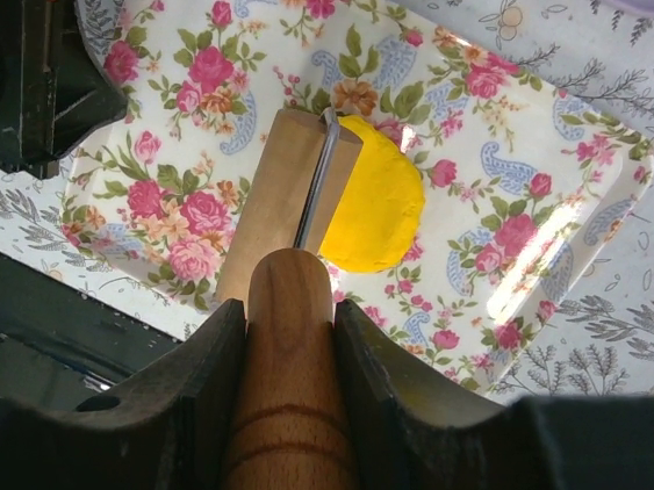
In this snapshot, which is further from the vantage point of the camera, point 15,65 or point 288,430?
point 15,65

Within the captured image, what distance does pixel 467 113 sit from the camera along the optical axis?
283 mm

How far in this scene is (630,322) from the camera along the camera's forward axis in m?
0.316

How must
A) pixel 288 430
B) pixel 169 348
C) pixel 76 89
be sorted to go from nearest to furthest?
pixel 288 430, pixel 76 89, pixel 169 348

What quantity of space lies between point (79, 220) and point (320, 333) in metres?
0.256

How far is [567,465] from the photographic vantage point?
0.105ft

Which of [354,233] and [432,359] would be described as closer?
[354,233]

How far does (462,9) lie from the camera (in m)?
0.270

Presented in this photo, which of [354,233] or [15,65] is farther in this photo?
[354,233]

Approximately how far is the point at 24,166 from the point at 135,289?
15.0cm

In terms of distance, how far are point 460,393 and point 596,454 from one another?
0.050 meters

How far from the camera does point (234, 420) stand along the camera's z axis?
98 millimetres

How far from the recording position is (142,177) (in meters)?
0.313

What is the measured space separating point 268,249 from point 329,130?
0.182 feet

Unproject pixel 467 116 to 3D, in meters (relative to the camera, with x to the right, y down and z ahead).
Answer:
(0.077, -0.071, 0.283)

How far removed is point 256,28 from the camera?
279mm

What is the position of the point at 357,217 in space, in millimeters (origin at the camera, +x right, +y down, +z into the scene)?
(17, -16, 290)

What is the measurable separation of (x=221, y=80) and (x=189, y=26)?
0.035 metres

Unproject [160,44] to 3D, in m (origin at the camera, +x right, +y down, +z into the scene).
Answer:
(-0.097, -0.117, 0.286)

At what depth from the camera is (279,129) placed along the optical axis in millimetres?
209

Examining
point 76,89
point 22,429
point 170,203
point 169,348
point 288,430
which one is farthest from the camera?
point 169,348

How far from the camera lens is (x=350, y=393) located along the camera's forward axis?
9.2 cm

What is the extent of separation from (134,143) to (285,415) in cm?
25.4
